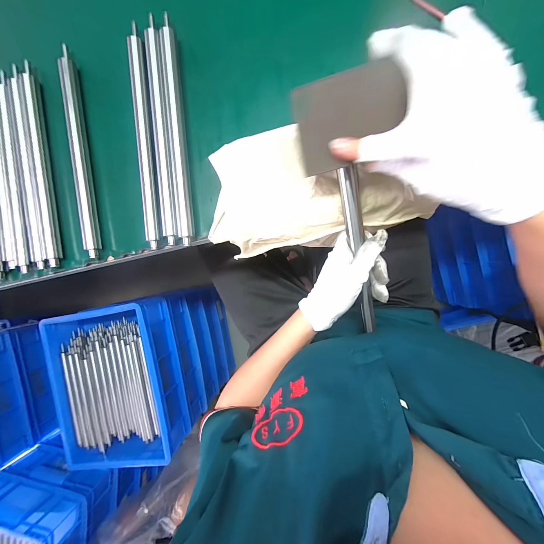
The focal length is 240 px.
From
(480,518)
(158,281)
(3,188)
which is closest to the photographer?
(480,518)

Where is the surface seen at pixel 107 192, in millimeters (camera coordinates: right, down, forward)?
(-229, -110, 333)

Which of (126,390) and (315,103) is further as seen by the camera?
(126,390)

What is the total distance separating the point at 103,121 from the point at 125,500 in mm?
1043

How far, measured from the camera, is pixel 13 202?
12.87 inches

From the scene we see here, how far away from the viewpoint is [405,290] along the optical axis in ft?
1.34

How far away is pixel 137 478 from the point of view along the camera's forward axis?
2.647ft

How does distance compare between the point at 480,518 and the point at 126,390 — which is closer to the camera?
the point at 480,518

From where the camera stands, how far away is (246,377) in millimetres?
331

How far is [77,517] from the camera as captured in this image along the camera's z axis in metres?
0.59

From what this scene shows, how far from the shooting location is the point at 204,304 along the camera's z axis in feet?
2.94

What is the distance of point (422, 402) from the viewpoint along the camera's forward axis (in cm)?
18.1

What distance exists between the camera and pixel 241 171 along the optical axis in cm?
26.2

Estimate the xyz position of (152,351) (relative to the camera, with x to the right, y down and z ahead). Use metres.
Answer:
(-0.298, 0.198, 0.597)

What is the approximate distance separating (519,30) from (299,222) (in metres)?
0.29

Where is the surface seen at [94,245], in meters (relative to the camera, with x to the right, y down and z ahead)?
(-0.231, -0.035, 0.312)

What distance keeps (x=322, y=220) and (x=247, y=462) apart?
0.24 meters

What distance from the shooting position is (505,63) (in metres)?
0.16

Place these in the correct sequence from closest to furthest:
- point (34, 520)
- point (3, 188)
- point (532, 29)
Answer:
point (532, 29) → point (3, 188) → point (34, 520)

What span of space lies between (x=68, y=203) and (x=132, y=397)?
0.52 meters

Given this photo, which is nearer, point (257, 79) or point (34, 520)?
point (257, 79)

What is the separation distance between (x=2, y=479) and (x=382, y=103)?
113.2 cm

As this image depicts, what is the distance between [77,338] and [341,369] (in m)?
0.75
